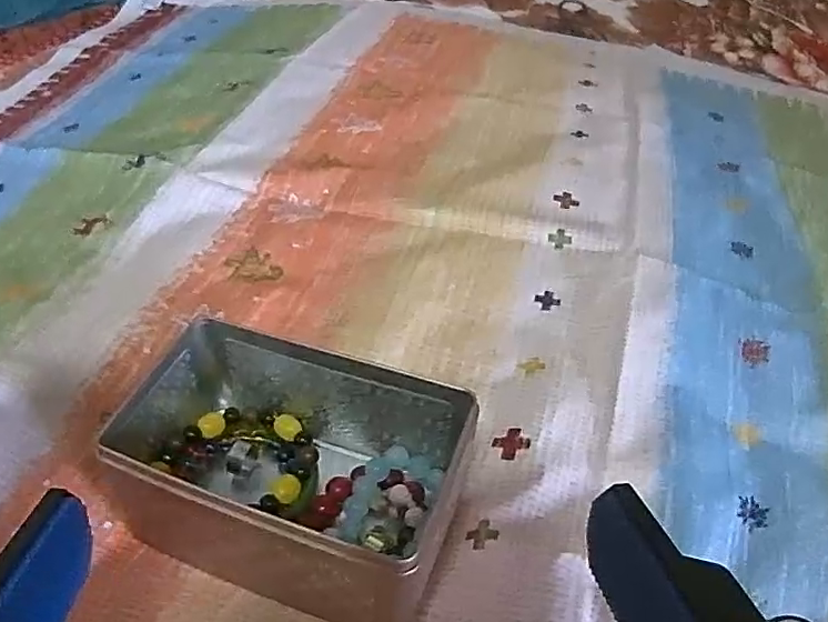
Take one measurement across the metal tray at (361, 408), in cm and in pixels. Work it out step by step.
True span: about 11.3 cm
Edge pixels: (238, 584), (322, 350)
Apparent span = sqrt((322 - 238)^2 + (584 - 350)^2) = 249 px
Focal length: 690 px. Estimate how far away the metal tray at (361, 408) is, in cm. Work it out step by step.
Depth = focal length * true span / apparent span = 690 * 11.3 / 249 = 31.3 cm
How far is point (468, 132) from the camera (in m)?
0.575
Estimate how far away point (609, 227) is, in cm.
47.0
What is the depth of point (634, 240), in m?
0.460
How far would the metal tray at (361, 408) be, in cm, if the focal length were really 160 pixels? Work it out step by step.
Depth = focal length * true span / apparent span = 160 * 11.3 / 249 = 7.3 cm
